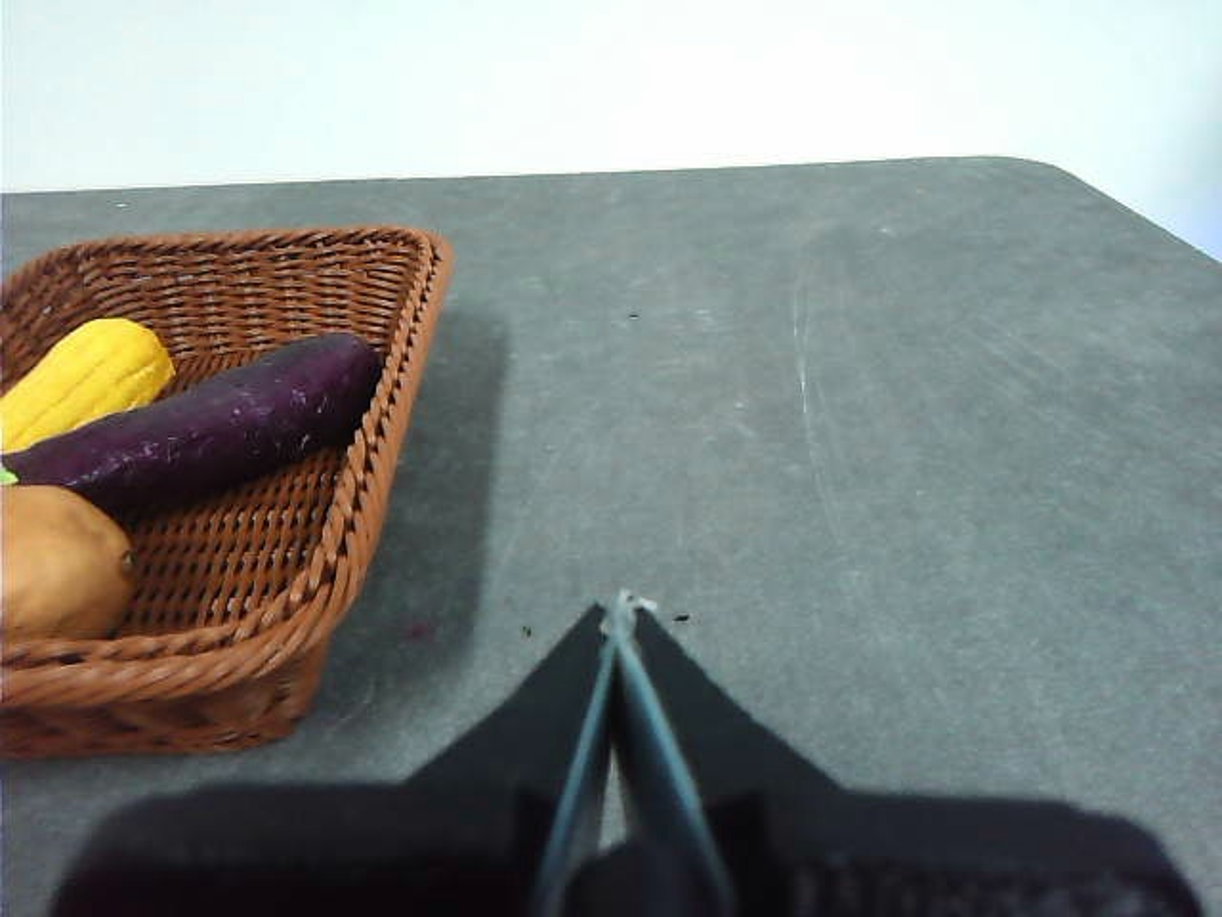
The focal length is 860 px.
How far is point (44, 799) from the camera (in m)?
0.242
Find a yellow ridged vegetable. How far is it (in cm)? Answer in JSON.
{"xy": [107, 367], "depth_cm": 34.3}
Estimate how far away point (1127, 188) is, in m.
0.750
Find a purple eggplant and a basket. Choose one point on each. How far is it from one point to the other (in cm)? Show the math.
Purple eggplant: at (260, 415), depth: about 31.9 cm
Basket: at (252, 572), depth: about 30.4 cm
Difference across the image: about 5.6 cm
Depth difference = 31.9 - 30.4 = 1.5 cm
Straight-line distance = sqrt(difference across the image^2 + depth difference^2) = sqrt(5.6^2 + 1.5^2) = 5.8 cm
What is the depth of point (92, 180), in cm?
69.3
